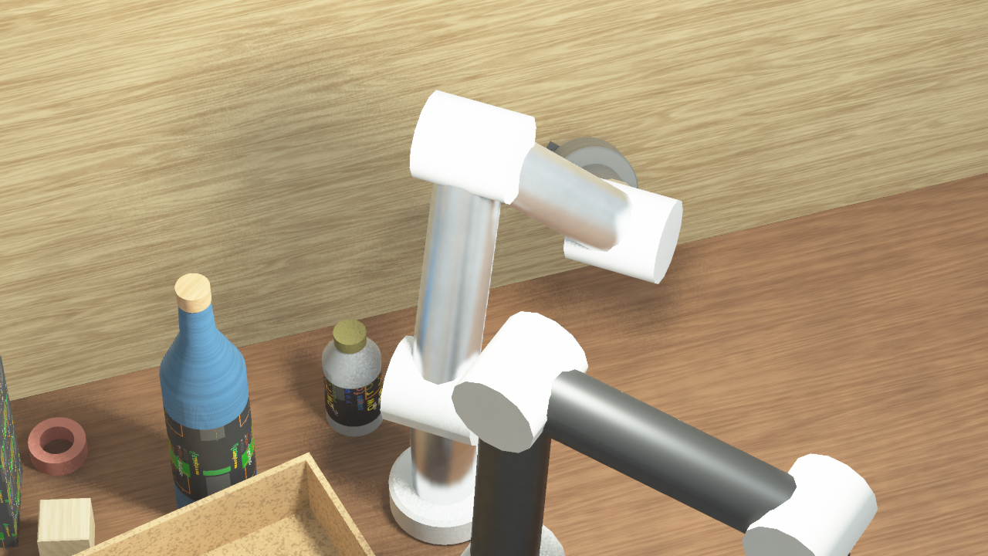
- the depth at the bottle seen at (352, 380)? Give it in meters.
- 3.32 meters
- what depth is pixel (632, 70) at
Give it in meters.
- 3.67 meters
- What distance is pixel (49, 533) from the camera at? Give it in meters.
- 3.26 meters
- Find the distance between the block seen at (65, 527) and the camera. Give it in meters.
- 3.26 meters
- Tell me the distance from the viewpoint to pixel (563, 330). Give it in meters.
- 2.92 meters
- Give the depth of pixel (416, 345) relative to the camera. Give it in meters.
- 3.17 meters
